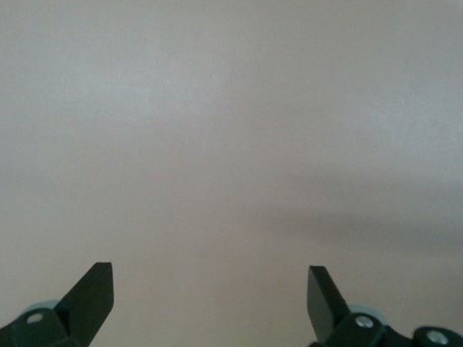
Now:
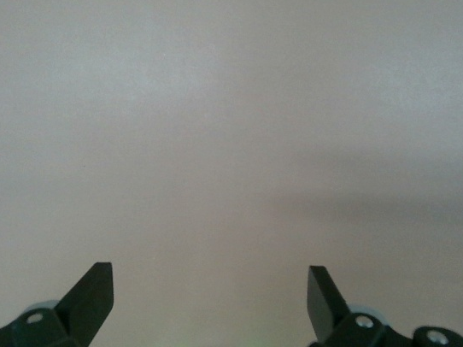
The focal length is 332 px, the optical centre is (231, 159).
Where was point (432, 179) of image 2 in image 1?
[418, 220]
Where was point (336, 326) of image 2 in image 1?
on the gripper
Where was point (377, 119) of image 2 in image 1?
[369, 158]
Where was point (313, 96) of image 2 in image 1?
[309, 131]
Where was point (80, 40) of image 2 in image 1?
[86, 58]
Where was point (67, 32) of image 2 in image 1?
[73, 49]
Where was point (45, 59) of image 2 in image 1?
[49, 73]
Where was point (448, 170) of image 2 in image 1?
[434, 213]
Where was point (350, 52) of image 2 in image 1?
[347, 92]
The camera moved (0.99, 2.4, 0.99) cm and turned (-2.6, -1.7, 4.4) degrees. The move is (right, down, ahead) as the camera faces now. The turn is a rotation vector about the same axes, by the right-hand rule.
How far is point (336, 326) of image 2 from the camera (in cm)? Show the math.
Same point in image 1: it moves with the camera, so can't triangulate
Estimated depth ≈ 11.3 cm
